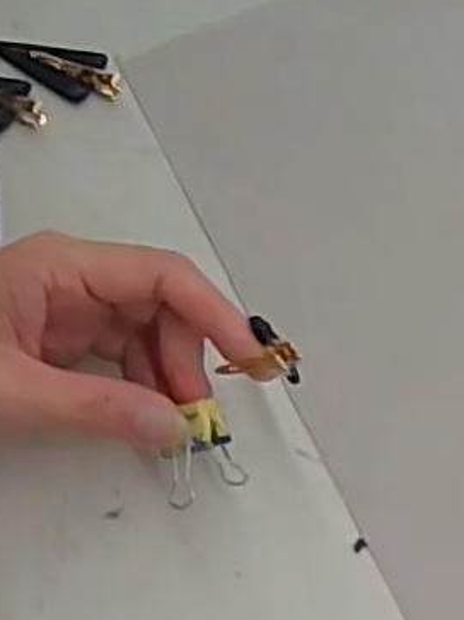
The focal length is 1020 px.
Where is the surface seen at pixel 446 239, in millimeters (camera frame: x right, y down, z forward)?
(104, -34, 491)

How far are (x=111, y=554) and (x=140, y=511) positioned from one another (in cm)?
1.8

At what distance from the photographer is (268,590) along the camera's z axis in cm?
36.0

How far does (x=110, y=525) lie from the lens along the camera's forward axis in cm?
37.2

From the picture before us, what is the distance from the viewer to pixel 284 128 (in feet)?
1.57

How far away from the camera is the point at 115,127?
45.2cm

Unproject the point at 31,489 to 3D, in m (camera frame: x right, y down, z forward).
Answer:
(-0.072, 0.065, 0.378)

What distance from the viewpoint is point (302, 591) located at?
36.0 cm

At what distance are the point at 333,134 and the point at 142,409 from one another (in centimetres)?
19.3

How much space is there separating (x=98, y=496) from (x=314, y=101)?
20.8cm

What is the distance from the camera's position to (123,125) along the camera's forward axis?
0.45 metres

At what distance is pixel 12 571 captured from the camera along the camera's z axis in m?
0.37

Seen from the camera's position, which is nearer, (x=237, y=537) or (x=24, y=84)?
(x=237, y=537)

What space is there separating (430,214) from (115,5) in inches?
6.94

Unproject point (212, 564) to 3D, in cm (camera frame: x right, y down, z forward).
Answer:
(-0.7, 9.0, 36.3)

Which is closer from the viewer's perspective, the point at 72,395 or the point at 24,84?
the point at 72,395

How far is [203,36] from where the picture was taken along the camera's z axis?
1.490 feet

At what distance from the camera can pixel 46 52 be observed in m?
0.46

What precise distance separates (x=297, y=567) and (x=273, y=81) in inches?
8.73
